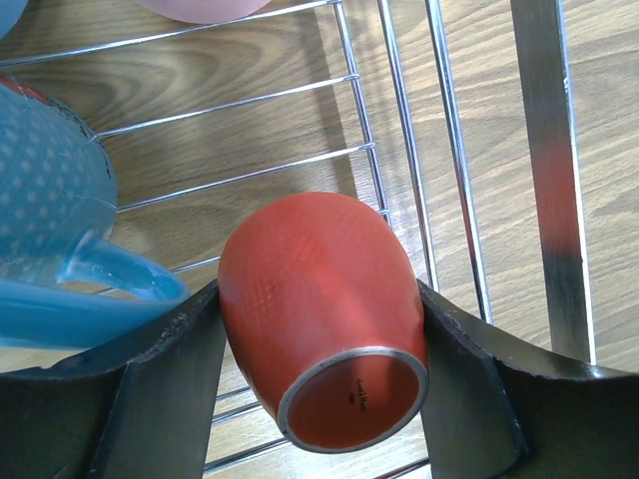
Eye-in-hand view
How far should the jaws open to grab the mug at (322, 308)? 5.8 centimetres
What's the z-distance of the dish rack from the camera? 8.7 centimetres
